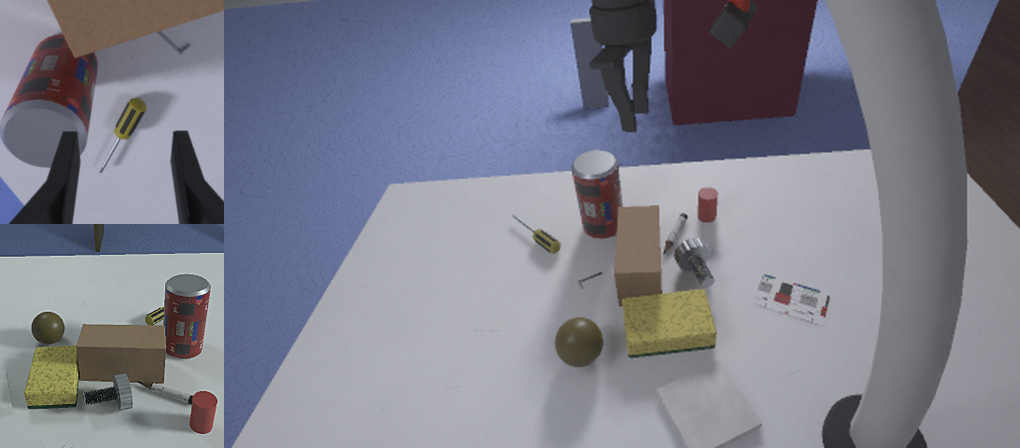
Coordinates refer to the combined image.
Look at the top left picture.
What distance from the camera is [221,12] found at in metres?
0.34

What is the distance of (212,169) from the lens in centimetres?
46.0

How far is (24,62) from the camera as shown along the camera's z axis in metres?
0.38

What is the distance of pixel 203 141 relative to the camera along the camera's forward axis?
0.43m

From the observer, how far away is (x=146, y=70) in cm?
38.0

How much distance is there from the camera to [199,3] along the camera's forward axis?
0.880 ft

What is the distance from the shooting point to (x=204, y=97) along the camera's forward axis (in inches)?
15.62
